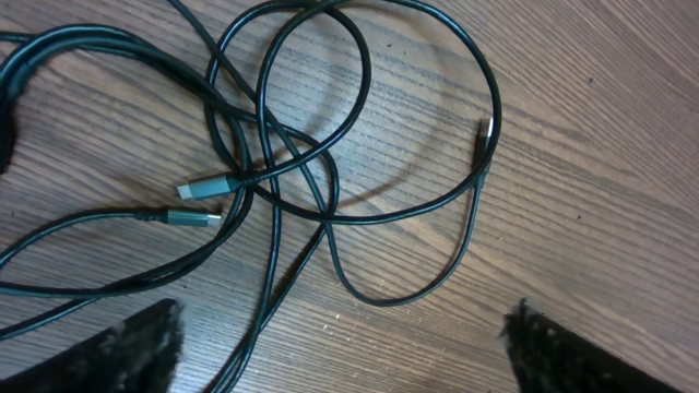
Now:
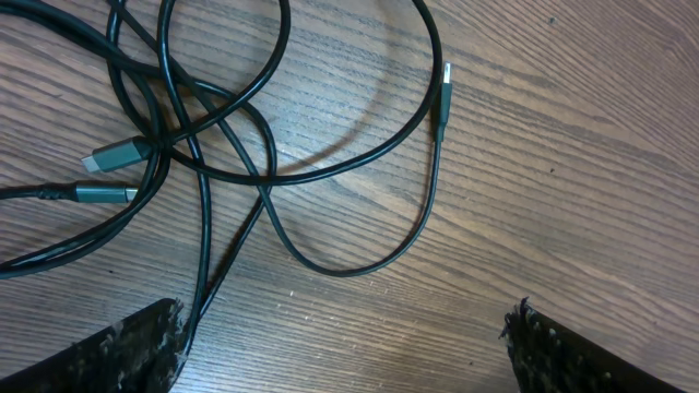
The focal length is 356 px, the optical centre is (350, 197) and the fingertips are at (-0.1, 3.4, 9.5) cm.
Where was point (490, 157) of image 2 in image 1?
[525, 202]
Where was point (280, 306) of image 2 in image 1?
[326, 327]
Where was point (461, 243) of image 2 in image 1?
[491, 280]
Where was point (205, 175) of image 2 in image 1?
[279, 207]
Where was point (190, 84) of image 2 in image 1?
[278, 129]
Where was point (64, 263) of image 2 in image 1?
[166, 283]
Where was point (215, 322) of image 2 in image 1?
[268, 338]
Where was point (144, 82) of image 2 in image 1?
[236, 121]
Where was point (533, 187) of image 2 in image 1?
[560, 231]
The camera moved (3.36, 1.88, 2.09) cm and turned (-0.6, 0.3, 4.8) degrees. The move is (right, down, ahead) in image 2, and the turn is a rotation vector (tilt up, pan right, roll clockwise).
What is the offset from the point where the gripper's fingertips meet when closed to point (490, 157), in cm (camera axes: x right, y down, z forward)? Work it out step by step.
In image 1: (525, 202)
Lens distortion: small
Corrected for the turn = (525, 202) rotated by (0.6, -0.3, -4.8) degrees = (522, 184)
Shift in x = 522 - 490 = 32 px
Pixels from centre = 522 - 350 = 172 px
Depth = (focal length * move right - pixels from centre * move ahead) / shift = (356 * 3.36 - 172 * 2.09) / 32 = (1196.16 - 359.48) / 32 = 836.68 / 32 = 26.1 cm
Right of the camera = (x - centre x) * depth / focal length = (490 - 350) * 26.1 / 356 = 10.3 cm
Down from the camera = (y - centre y) * depth / focal length = (157 - 197) * 26.1 / 356 = -2.9 cm
Offset = (right, down, depth) - fingertips = (10.3, -2.9, 26.1) - (-0.1, 3.4, 9.5) = (10.4, -6.3, 16.6) cm
Between the fingers? no
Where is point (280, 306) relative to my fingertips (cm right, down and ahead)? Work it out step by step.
In image 1: (326, 327)
Lens distortion: small
Corrected for the turn = (326, 327) rotated by (0.6, -0.3, -4.8) degrees = (335, 324)
Shift in x = 335 - 280 = 55 px
Pixels from centre = 335 - 350 = -15 px
Depth = (focal length * move right - pixels from centre * move ahead) / shift = (356 * 3.36 - (-15) * 2.09) / 55 = (1196.16 - (-31.35)) / 55 = 1227.51 / 55 = 22.3 cm
Right of the camera = (x - centre x) * depth / focal length = (280 - 350) * 22.3 / 356 = -4.4 cm
Down from the camera = (y - centre y) * depth / focal length = (306 - 197) * 22.3 / 356 = 6.8 cm
Offset = (right, down, depth) - fingertips = (-4.4, 6.8, 22.3) - (-0.1, 3.4, 9.5) = (-4.3, 3.4, 12.8) cm
Between the fingers? no
